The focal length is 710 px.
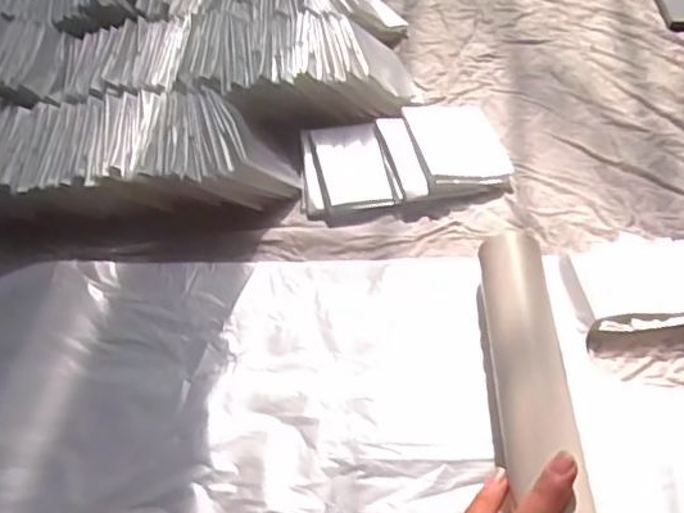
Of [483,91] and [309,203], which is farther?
[483,91]

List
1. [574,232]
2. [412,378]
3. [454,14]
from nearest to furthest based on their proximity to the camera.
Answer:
[412,378], [574,232], [454,14]

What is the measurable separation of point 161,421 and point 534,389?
0.686 feet

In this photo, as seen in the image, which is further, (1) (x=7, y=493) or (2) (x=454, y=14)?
(2) (x=454, y=14)

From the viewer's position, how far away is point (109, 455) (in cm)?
40.1

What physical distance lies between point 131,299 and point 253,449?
138 millimetres

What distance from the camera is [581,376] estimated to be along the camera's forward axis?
1.349 feet

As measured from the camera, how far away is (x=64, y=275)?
48.8cm

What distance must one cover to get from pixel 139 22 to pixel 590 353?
45.9 centimetres

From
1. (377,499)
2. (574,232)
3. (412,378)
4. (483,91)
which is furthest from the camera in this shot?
(483,91)

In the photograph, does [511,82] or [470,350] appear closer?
[470,350]

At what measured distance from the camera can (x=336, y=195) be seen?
0.52 meters

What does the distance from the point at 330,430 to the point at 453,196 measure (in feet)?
0.65

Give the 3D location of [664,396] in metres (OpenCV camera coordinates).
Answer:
(0.184, 0.080, 0.403)

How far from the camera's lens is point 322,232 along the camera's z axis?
1.653ft

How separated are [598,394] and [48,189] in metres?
0.39

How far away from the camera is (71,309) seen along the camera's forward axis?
467 mm

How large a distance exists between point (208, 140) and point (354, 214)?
0.382 feet

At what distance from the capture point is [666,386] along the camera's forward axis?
0.41 m

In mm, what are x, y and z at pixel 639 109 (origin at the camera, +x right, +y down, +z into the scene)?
(240, -119, 567)

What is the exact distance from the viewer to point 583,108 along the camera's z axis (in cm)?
57.3

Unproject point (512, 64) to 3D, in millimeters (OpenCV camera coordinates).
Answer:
(149, -167, 615)

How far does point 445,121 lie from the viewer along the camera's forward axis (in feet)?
1.84
